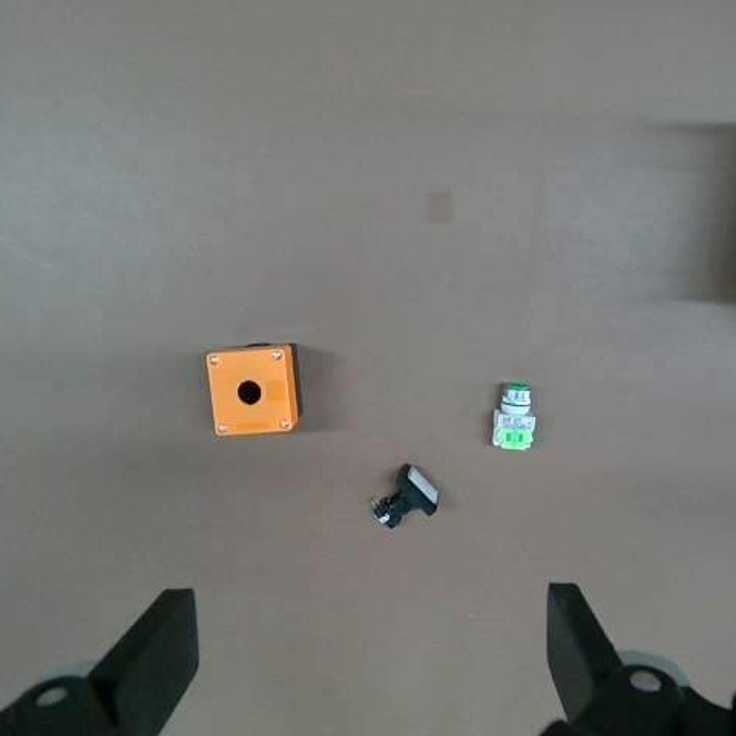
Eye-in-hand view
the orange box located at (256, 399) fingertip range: 40.8 cm.
